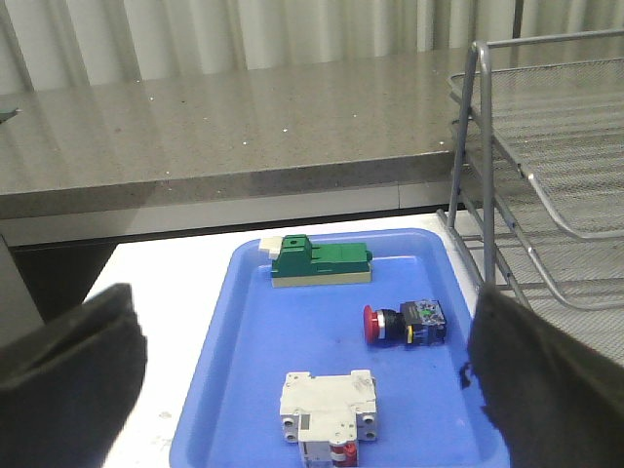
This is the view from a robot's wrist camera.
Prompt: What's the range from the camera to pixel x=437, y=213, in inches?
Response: I'd estimate 26.8 inches.

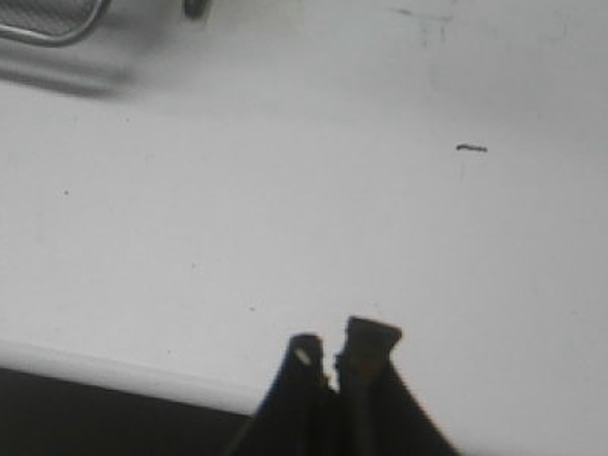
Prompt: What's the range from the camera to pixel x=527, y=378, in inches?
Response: I'd estimate 12.9 inches.

